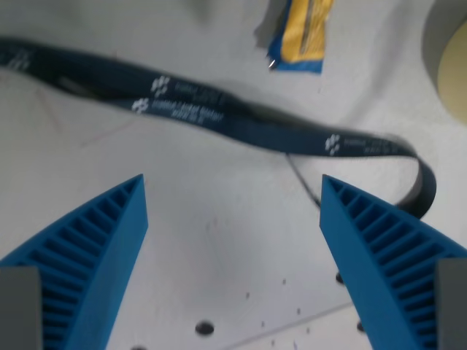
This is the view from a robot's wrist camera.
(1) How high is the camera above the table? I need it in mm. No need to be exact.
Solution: 330 millimetres.
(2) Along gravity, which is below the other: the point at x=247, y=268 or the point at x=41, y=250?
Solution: The point at x=247, y=268.
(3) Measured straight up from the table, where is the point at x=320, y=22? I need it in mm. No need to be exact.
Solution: 32 millimetres.
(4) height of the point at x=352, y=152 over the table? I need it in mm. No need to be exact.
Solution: 15 millimetres.
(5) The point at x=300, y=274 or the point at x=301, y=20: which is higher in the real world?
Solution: The point at x=301, y=20.
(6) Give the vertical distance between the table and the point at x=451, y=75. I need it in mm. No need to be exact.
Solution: 18 millimetres.
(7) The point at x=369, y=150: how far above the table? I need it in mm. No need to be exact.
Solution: 16 millimetres.
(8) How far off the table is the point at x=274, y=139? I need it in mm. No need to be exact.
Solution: 20 millimetres.
